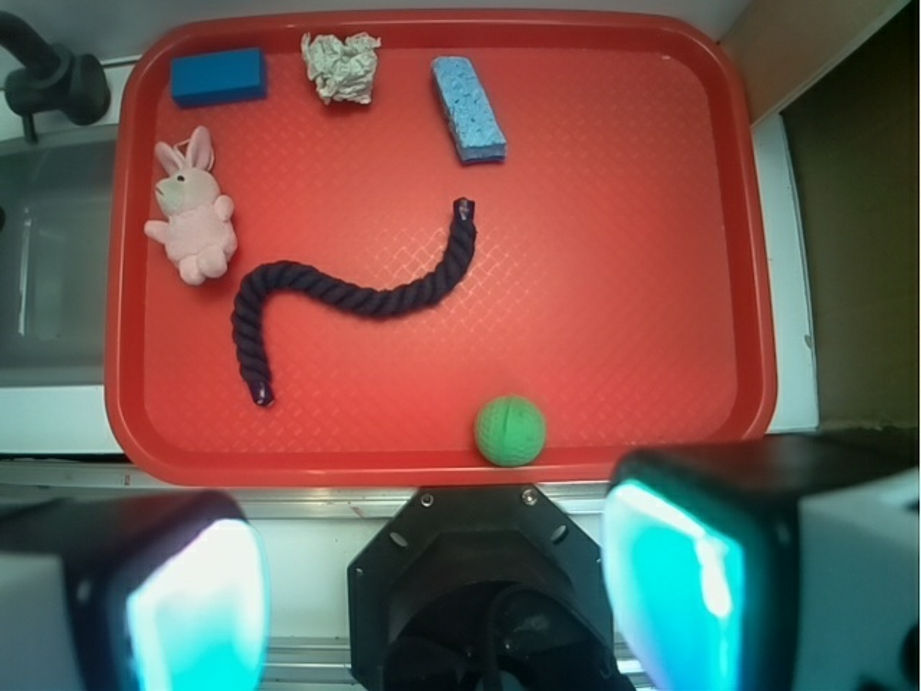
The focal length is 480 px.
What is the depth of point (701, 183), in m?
0.301
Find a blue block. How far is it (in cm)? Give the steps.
Location: (478, 136)
Edge pixels: (452, 58), (486, 160)
Size in pixels = sqrt((486 - 452)^2 + (160 - 58)^2) = 108 px
True size ≈ 6.7 cm
Depth = focal length * true size / size in pixels = 480 * 6.7 / 108 = 29.8 cm
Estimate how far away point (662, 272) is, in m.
0.293
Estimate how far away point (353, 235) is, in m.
0.291
